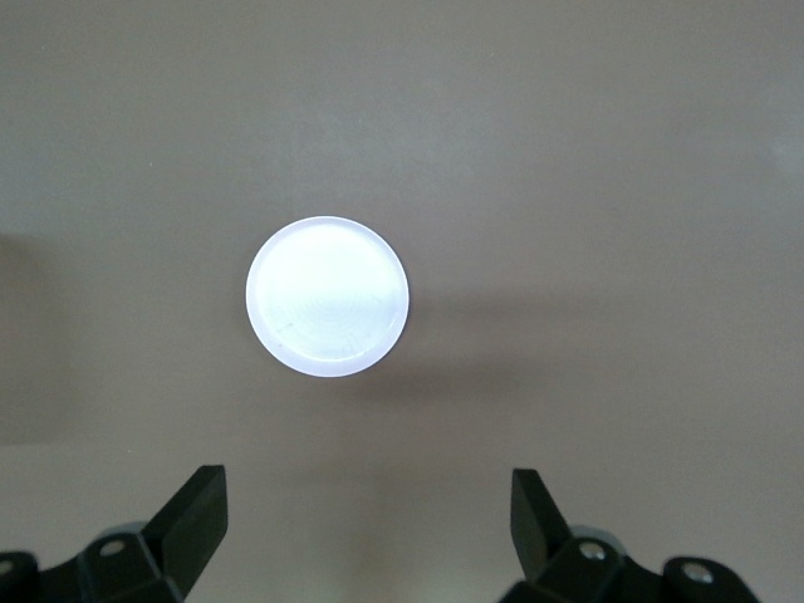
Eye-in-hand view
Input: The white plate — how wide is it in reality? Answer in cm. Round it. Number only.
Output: 18
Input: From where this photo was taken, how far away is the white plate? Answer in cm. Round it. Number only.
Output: 56
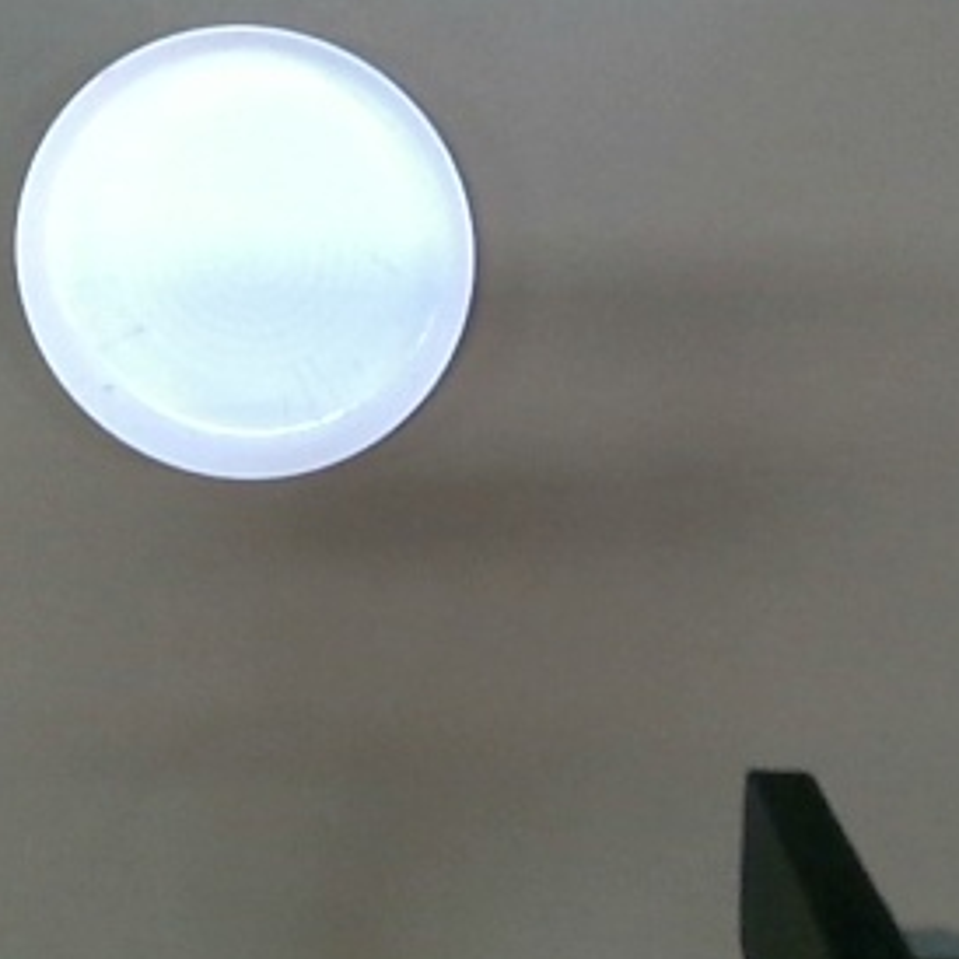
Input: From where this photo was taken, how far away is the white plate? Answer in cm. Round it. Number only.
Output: 55
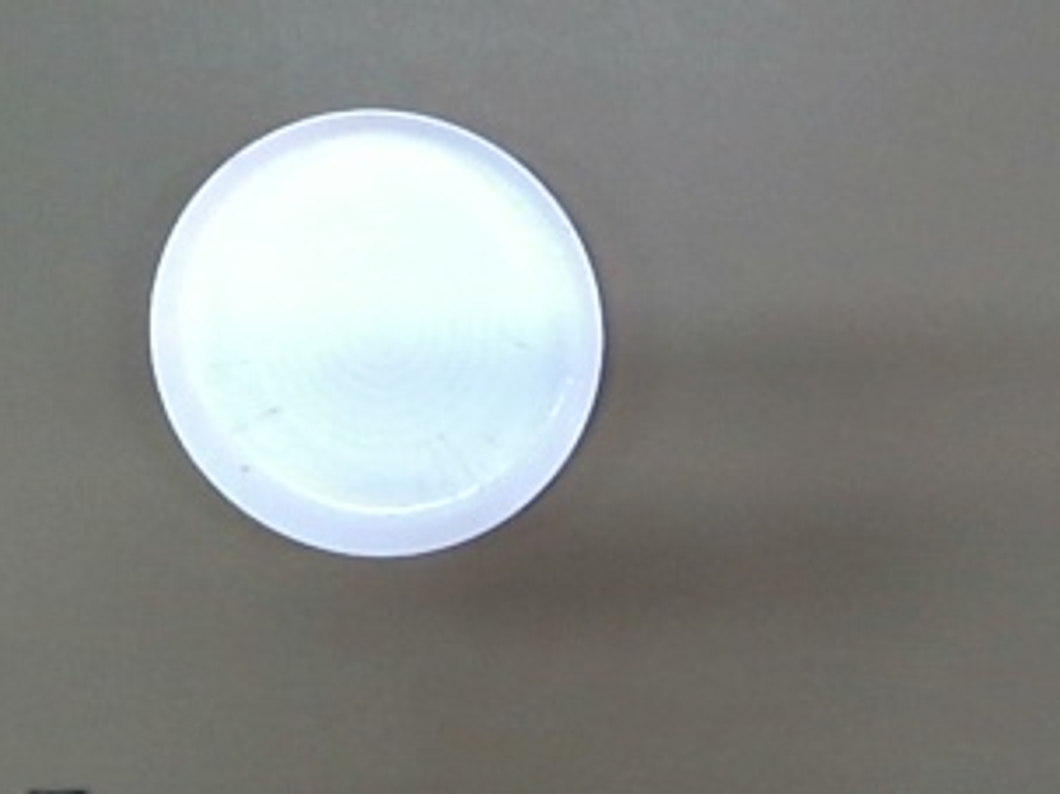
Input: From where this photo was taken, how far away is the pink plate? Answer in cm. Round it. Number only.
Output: 56
